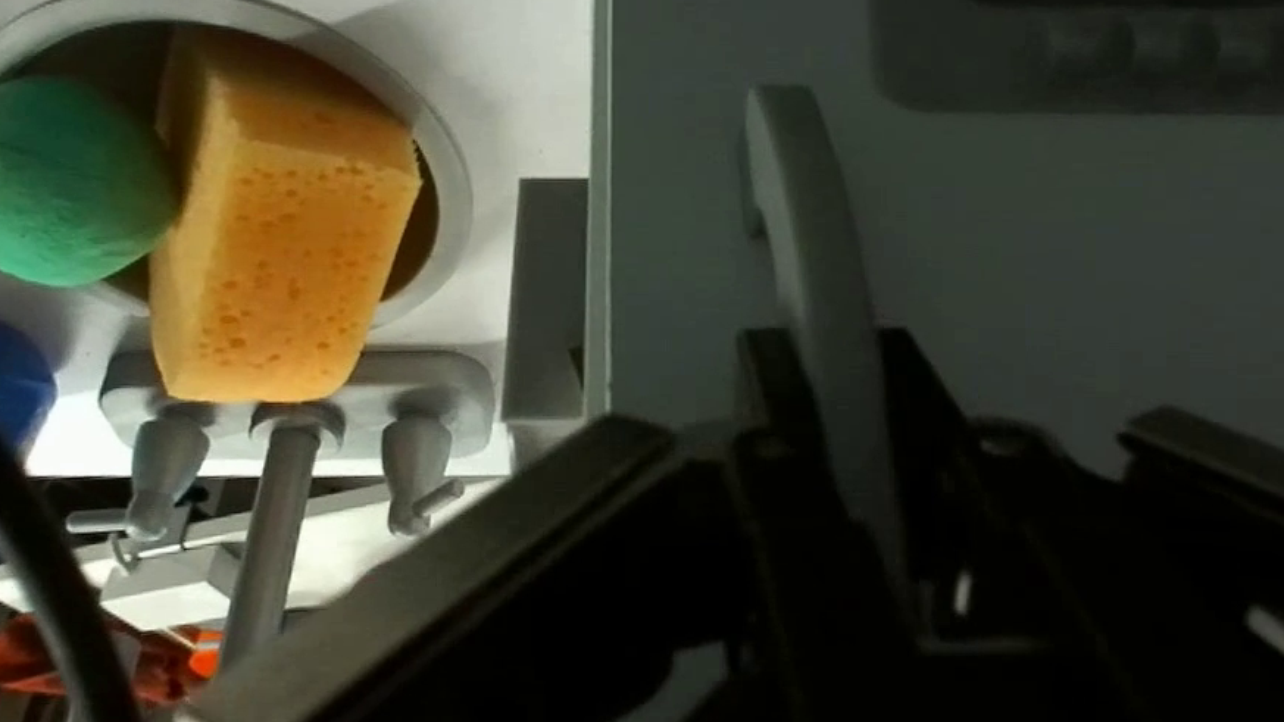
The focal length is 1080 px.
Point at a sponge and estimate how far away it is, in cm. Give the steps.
Position in the image: (272, 258)
Endpoints: (274, 400), (295, 52)
Span in pixels = √((295 - 274)² + (400 - 52)²) = 349 px
Physical span ≈ 11.7 cm
Distance from the camera = focal length · physical span / span in pixels = 1080 · 11.7 / 349 = 36.2 cm
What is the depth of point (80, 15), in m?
0.308
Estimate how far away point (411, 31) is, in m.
0.315
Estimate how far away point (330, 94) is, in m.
0.329
